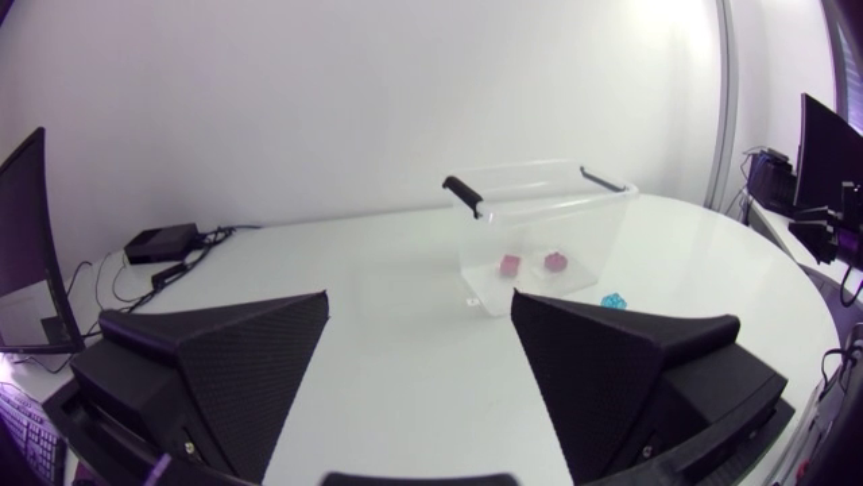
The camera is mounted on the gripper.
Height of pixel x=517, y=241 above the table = 14 centimeters
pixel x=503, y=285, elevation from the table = 6 centimeters
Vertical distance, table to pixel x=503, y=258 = 11 centimeters
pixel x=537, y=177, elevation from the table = 15 centimeters
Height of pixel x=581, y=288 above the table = 0 centimeters
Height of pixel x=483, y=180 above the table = 16 centimeters
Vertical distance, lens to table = 32 centimeters
